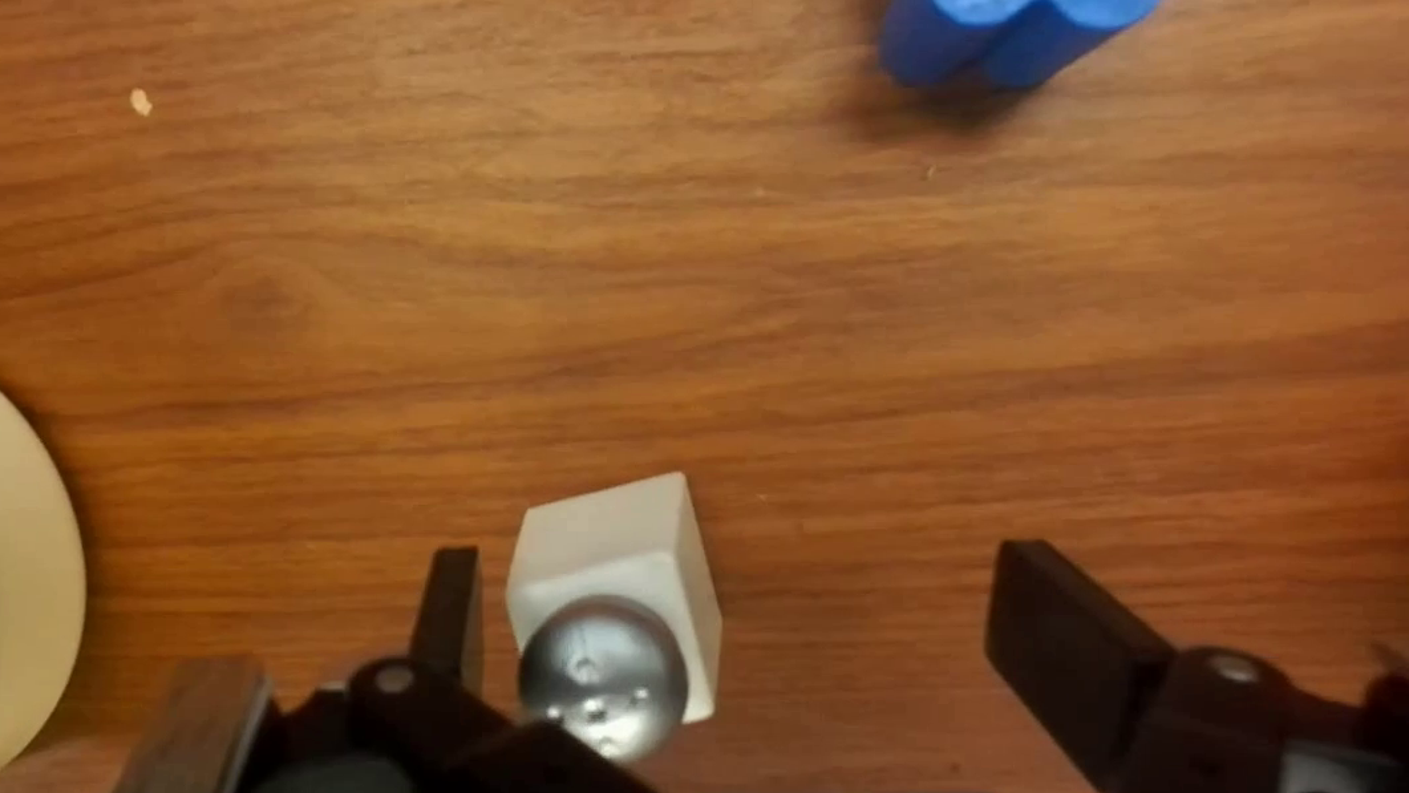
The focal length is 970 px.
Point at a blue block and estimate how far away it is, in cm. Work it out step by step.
Location: (1036, 44)
Opposite edges: (881, 43), (1101, 43)
Size in the image = 1101 - 881 = 220 px
True size: about 3.8 cm
Distance = focal length * true size / size in the image = 970 * 3.8 / 220 = 16.8 cm
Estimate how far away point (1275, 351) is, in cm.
19.5
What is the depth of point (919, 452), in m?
0.207
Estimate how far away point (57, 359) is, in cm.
22.8
